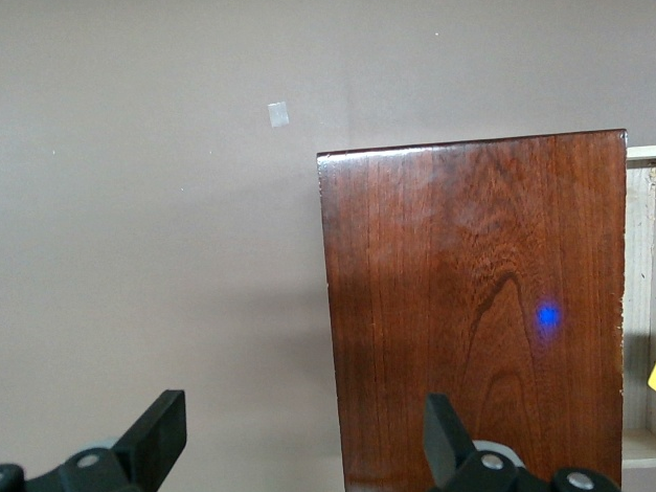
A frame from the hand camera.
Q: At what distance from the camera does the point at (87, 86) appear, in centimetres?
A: 54.3 centimetres
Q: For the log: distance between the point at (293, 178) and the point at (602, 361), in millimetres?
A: 400 millimetres
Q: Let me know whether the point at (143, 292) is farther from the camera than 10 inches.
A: yes
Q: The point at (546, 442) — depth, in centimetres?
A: 36.5 centimetres
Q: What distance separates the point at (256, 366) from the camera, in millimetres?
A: 584 millimetres
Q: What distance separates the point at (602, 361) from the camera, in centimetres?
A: 35.3 centimetres
